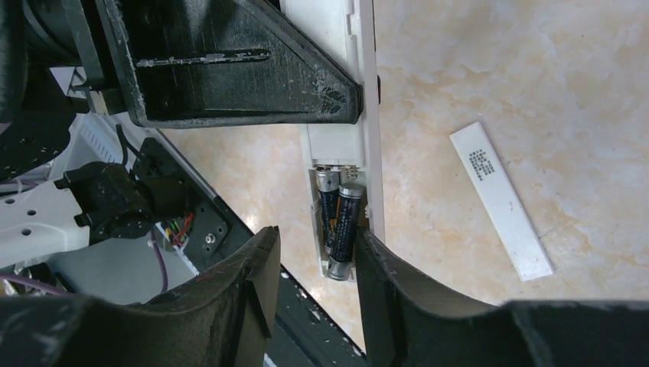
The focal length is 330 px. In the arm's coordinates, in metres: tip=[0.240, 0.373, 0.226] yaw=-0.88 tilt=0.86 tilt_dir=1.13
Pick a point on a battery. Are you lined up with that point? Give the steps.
Battery: at (341, 254)
Spot straight below the gripper: (316, 230)
Gap right in the image ≈ 0.012 m
Gap up in the image ≈ -0.009 m
Image right, in the arm's axes = (cos(yaw), sin(yaw)) = (cos(-0.88), sin(-0.88)) = (0.637, -0.771)
Image up, in the arm's axes = (-sin(yaw), cos(yaw)) = (0.771, 0.637)
Move = gap right × image right + gap up × image up = 0.012 × (0.637, -0.771) + (-0.009) × (0.771, 0.637) = (0.001, -0.015) m
Target = tip + move = (0.240, 0.373) + (0.001, -0.015) = (0.241, 0.358) m
Length of the move = √(0.001² + (-0.015)²) = 0.015 m
Lined up (within 0.02 m)? 0.015 < 0.02, so yes
